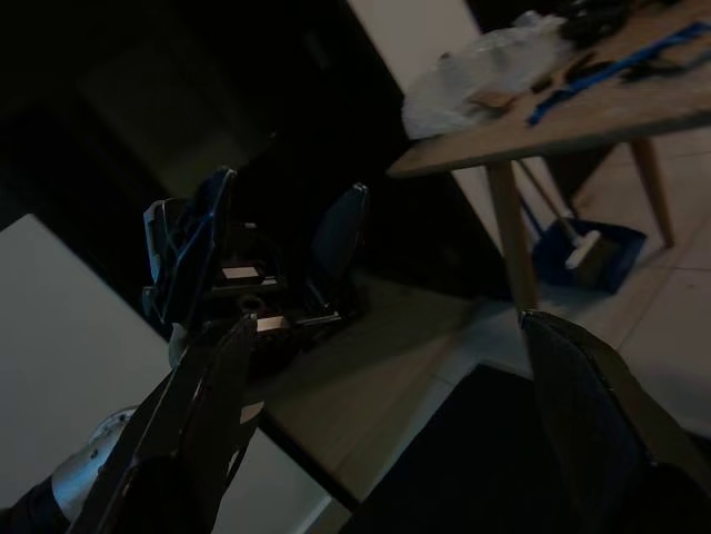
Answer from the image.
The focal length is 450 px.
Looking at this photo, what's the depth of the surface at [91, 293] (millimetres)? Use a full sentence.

Looking through the camera, the surface at [91, 293] is about 870 mm away.

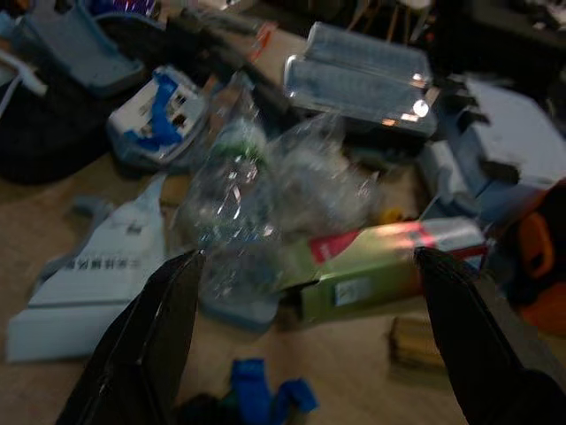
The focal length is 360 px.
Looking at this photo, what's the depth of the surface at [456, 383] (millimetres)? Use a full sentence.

Looking through the camera, the surface at [456, 383] is about 81 mm away.

